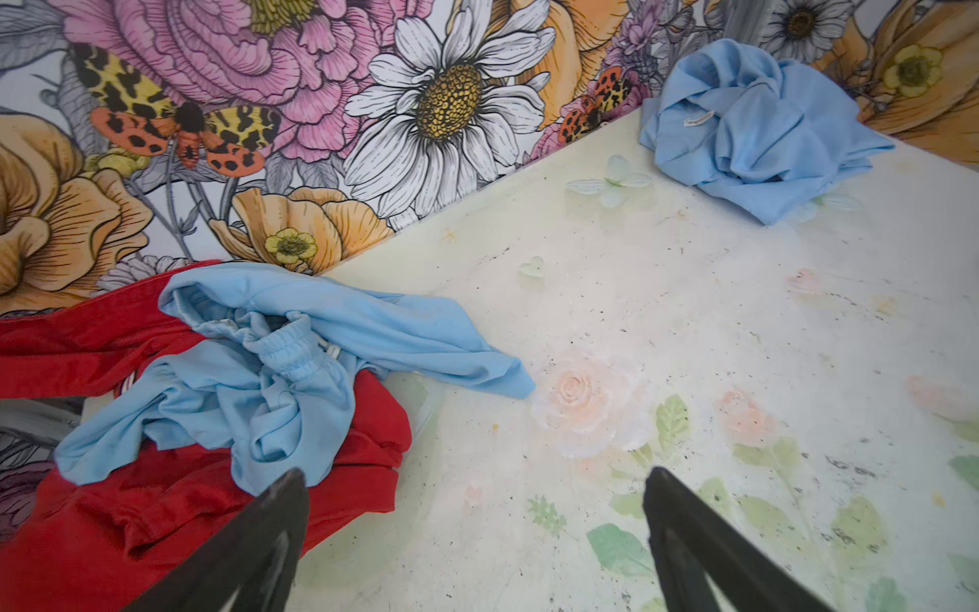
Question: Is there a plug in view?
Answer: No

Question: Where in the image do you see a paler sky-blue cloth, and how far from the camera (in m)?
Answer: <276, 391>, 0.26m

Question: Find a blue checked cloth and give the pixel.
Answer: Not in frame

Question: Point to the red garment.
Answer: <105, 529>

